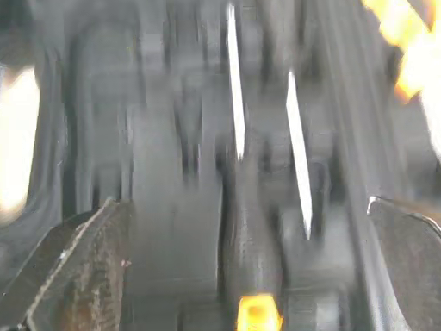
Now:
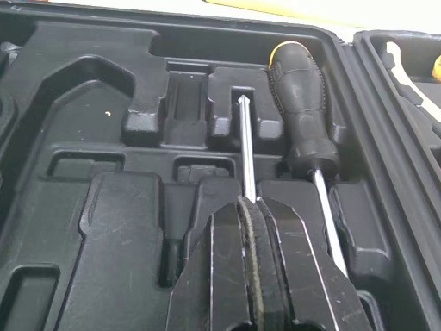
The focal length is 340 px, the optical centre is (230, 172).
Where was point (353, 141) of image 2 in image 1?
[321, 42]
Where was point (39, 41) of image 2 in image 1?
out of view
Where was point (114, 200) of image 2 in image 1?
[145, 115]
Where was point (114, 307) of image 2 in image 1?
[159, 183]
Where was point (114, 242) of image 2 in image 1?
[150, 144]
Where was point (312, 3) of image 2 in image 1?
out of view
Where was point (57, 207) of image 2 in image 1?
[107, 122]
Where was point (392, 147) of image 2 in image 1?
[349, 47]
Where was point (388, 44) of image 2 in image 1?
out of view
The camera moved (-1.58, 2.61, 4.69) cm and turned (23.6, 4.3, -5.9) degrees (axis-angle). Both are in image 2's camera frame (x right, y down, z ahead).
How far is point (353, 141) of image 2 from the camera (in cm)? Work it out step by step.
Same point in image 1: (321, 42)
Lens distortion: small
Corrected for the turn = (321, 42) rotated by (-23.6, -4.3, 5.9) degrees = (294, 196)
Disparity in x = 294 - 353 = -59 px
Pixels from centre = 294 - 230 = 64 px
Depth = (focal length * move right - pixels from centre * move ahead) / disparity = (340 * (-1.58) - 64 * 4.69) / (-59) = (-537.2 - 300.16) / (-59) = -837.36 / (-59) = 14.2 cm
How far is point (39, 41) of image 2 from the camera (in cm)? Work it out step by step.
Same point in image 1: out of view, so can't triangulate
Estimated depth ≈ 16.6 cm
